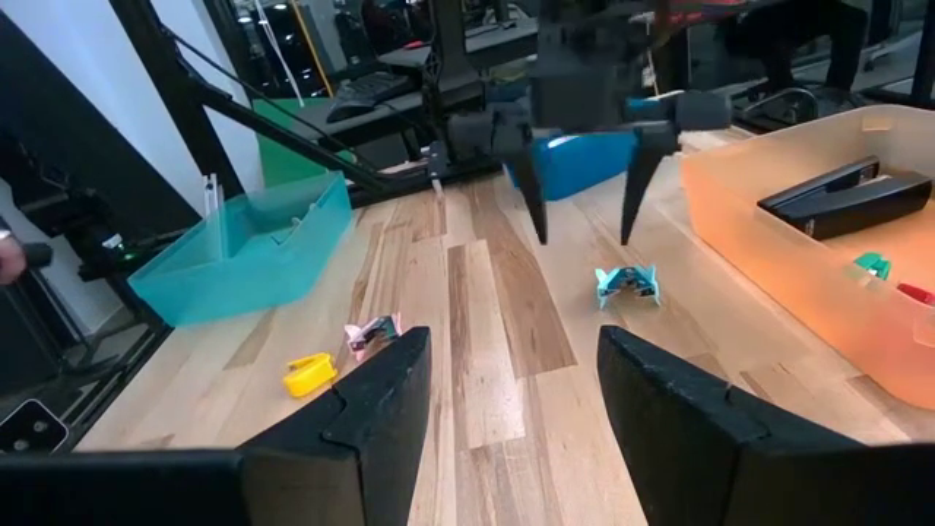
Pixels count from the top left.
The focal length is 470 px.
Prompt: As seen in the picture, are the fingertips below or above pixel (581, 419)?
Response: In the picture, the fingertips are above pixel (581, 419).

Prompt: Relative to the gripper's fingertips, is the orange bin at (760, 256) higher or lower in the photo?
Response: In the photo, the orange bin at (760, 256) appears higher than the gripper's fingertips.

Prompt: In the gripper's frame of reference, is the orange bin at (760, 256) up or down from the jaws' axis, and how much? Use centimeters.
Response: Shift 5.4 cm down.

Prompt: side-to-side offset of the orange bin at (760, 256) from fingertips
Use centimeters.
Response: That's 18.7 cm right.

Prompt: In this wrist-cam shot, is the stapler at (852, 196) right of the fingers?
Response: Yes

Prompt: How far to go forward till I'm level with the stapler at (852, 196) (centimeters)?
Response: Roughly 26.5 cm.

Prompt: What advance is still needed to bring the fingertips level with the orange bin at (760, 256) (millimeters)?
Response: Approx. 213 mm.

